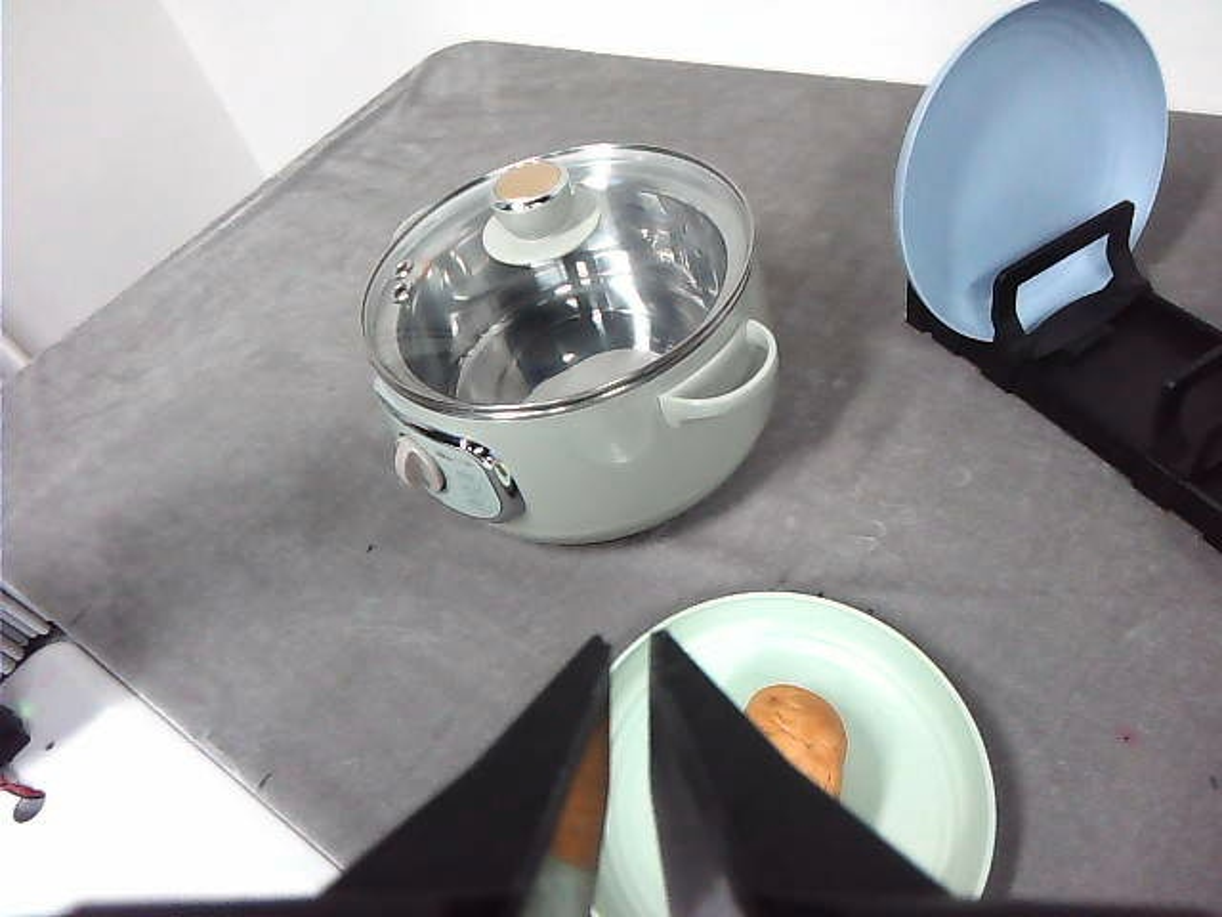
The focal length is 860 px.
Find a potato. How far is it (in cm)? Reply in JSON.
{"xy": [799, 736], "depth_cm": 39.0}
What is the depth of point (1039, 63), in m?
0.514
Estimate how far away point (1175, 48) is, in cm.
67.7
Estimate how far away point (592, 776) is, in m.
0.096
